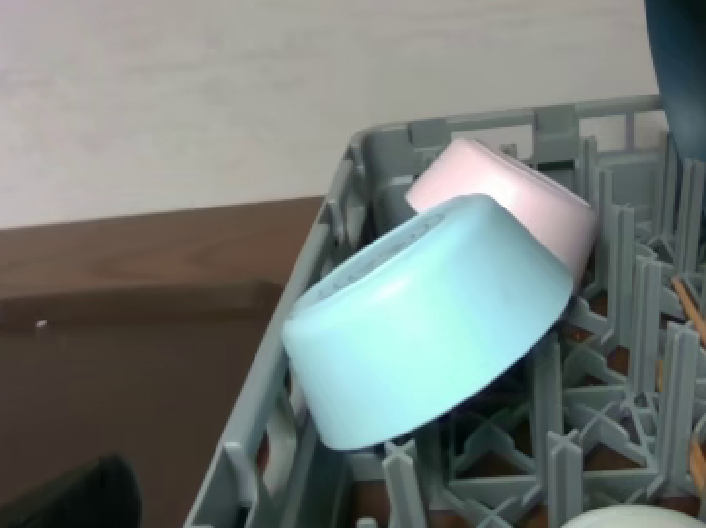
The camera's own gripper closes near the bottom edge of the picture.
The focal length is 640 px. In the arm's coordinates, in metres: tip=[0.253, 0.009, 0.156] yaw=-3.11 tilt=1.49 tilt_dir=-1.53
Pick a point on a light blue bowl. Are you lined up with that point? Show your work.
Light blue bowl: pixel (430, 312)
Where the gripper would land, going straight down: below the picture
Gap right in the picture ≈ -0.009 m
Gap up in the picture ≈ 0.107 m
Picture right, in the arm's axes = (cos(yaw), sin(yaw)) = (cos(-3.11), sin(-3.11)) = (-1.000, -0.032)
Picture up, in the arm's axes = (-sin(yaw), cos(yaw)) = (0.032, -1.000)
Move = gap right × picture right + gap up × picture up = -0.009 × (-1.000, -0.032) + 0.107 × (0.032, -1.000) = (0.012, -0.107) m
Target = tip + move = (0.253, 0.009) + (0.012, -0.107) = (0.265, -0.098) m
Length of the move = √(0.012² + (-0.107)²) = 0.108 m
Lined up (within 0.02 m)? 0.108 ≥ 0.02, so no
